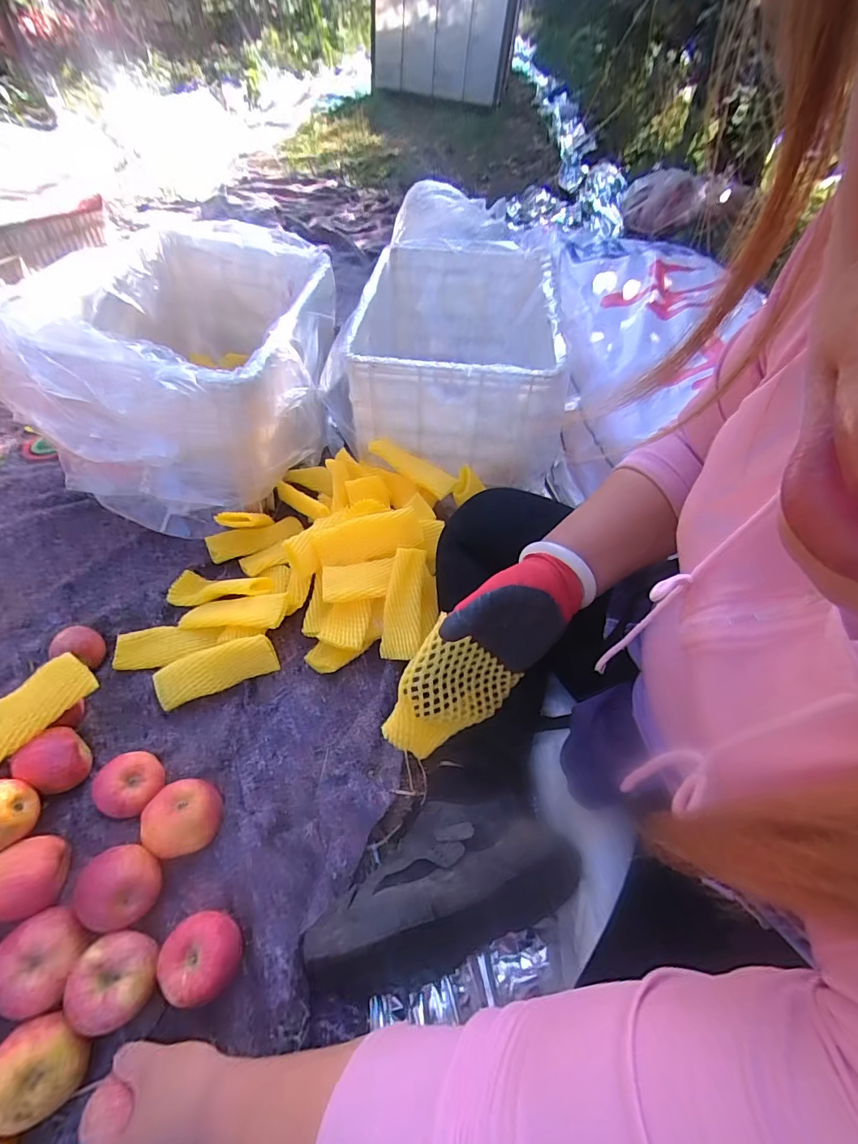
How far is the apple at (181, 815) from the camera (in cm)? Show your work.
Edge pixels: (140, 819), (221, 819)
Actual size ≈ 9.1 cm
Size in pixels = 221 - 140 = 81 px
Focal length ≈ 460 px
Distance from the camera = focal length · actual size / size in pixels = 460 · 9.1 / 81 = 51.7 cm
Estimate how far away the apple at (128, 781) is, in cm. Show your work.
Edge pixels: (91, 783), (165, 783)
Actual size ≈ 8.5 cm
Size in pixels = 165 - 91 = 74 px
Distance from the camera = focal length · actual size / size in pixels = 460 · 8.5 / 74 = 52.8 cm
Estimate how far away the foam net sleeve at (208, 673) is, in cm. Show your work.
Edge pixels: (155, 691), (274, 647)
Actual size ≈ 16.7 cm
Size in pixels = √((274 - 155)² + (691 - 647)²) = 127 px
Distance from the camera = focal length · actual size / size in pixels = 460 · 16.7 / 127 = 60.5 cm
